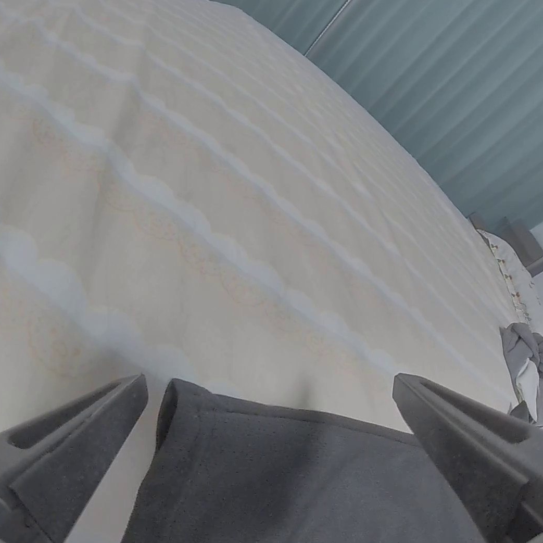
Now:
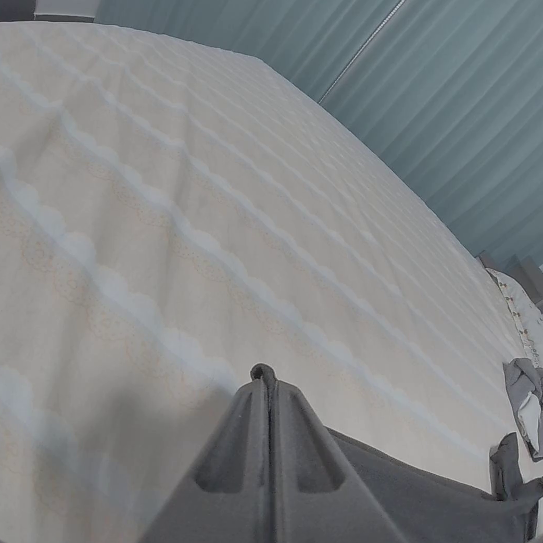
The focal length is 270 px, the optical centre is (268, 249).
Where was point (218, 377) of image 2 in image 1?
[164, 372]
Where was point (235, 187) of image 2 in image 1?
[198, 125]
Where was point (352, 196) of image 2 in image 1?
[341, 145]
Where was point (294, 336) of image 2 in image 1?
[273, 308]
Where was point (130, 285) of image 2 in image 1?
[42, 249]
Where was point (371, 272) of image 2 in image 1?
[366, 227]
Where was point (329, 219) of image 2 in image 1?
[316, 167]
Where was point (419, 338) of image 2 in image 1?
[421, 302]
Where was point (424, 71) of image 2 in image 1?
[416, 23]
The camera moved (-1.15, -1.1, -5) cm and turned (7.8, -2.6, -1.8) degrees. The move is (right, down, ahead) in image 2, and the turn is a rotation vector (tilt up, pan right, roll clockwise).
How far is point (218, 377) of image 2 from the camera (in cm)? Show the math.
Match in image 1: (164, 372)
Lens distortion: too large to triangulate
Depth ≈ 14.6 cm
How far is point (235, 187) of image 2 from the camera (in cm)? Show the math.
Match in image 1: (198, 125)
Lens distortion: too large to triangulate
Depth ≈ 27.6 cm
